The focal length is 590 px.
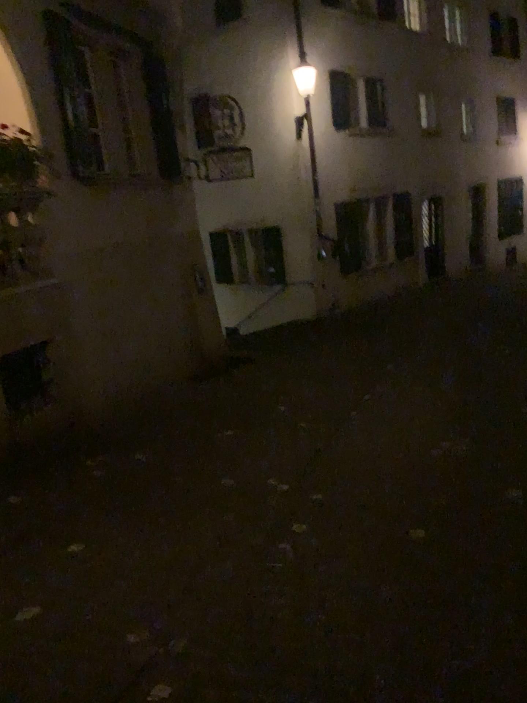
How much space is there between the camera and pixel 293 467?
4625mm

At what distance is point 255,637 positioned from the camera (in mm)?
2510

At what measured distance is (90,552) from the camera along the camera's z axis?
3.39 meters

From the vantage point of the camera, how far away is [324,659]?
2.33 m

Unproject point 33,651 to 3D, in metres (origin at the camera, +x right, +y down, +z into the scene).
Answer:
(-0.99, 1.32, 2.52)

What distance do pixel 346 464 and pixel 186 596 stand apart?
201 cm

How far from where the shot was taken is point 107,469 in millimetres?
4719

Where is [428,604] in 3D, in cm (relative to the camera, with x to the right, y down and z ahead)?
(74, 117, 262)

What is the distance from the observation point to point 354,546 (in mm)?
3246

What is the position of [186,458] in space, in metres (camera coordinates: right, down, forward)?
(-0.64, 0.97, 4.93)

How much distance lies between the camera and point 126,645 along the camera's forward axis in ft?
8.33

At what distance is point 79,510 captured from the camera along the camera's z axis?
396cm

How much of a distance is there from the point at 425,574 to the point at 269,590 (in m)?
0.77

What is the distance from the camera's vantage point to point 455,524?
3391mm

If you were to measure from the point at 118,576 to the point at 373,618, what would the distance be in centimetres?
136
